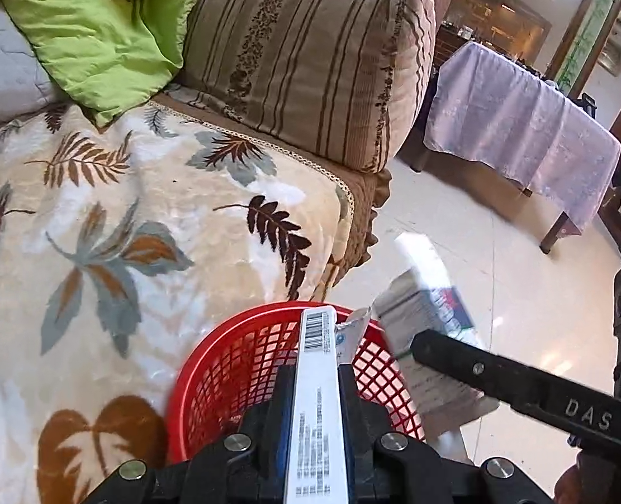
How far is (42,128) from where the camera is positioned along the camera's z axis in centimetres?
40.2

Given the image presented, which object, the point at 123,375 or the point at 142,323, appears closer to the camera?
the point at 123,375

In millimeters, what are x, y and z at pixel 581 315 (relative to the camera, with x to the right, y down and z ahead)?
(1311, 271, 1264)

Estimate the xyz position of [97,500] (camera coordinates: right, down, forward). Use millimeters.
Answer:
(-47, 52, 48)

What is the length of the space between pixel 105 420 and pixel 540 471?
103.2 cm

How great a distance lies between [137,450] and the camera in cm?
17.7

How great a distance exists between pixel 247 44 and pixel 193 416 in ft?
1.828

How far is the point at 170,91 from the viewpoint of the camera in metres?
0.584

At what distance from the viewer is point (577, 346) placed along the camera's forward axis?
1.083m

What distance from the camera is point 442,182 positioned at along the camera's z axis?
1.725 m

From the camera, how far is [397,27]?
1.254ft

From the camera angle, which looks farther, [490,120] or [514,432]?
[490,120]

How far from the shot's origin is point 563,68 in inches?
79.62

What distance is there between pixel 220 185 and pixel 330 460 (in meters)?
0.350

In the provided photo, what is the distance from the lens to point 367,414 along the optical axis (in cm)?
8.7

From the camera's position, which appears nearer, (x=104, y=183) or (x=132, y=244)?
(x=132, y=244)

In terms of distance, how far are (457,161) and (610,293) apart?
1.378 m
